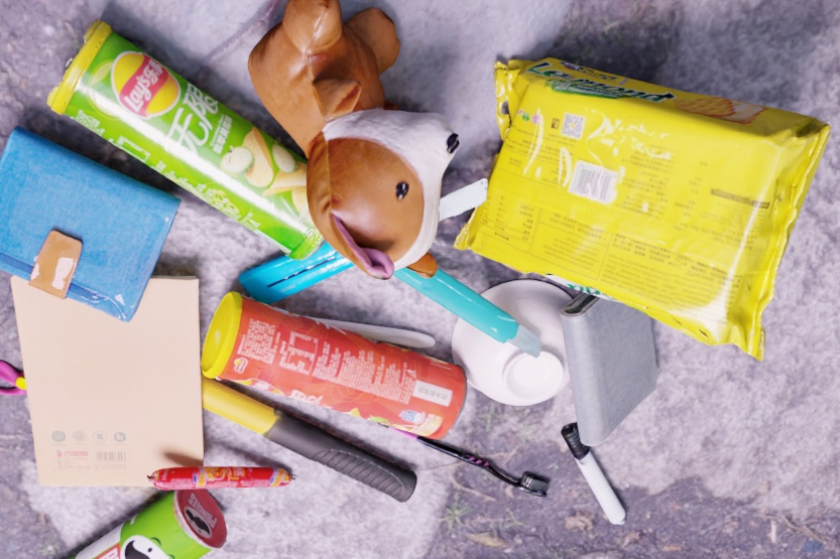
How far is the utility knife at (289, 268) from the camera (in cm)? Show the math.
Opposite edges: (247, 290), (485, 195)
Actual span across the line of sight ~ 20.2 cm
Span in the image = sqrt((485 - 247)**2 + (290 - 195)**2) = 256 px
Focal length ~ 930 px
Depth = focal length * actual span / span in the image = 930 * 20.2 / 256 = 73.4 cm
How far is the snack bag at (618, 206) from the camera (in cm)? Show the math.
Opposite edges: (494, 74), (818, 166)
Actual span across the line of sight ~ 23.5 cm
Span in the image = sqrt((818 - 494)**2 + (166 - 74)**2) = 337 px
Depth = focal length * actual span / span in the image = 930 * 23.5 / 337 = 64.9 cm
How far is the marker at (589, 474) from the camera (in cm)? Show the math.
Opposite edges: (566, 424), (622, 524)
Actual span across the line of sight ~ 11.0 cm
Span in the image = sqrt((622 - 566)**2 + (524 - 424)**2) = 115 px
Depth = focal length * actual span / span in the image = 930 * 11.0 / 115 = 89.0 cm
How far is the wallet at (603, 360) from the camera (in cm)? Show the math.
Opposite edges: (580, 293), (600, 443)
Actual span across the line of sight ~ 12.8 cm
Span in the image = sqrt((600 - 580)**2 + (443 - 293)**2) = 151 px
Depth = focal length * actual span / span in the image = 930 * 12.8 / 151 = 78.8 cm
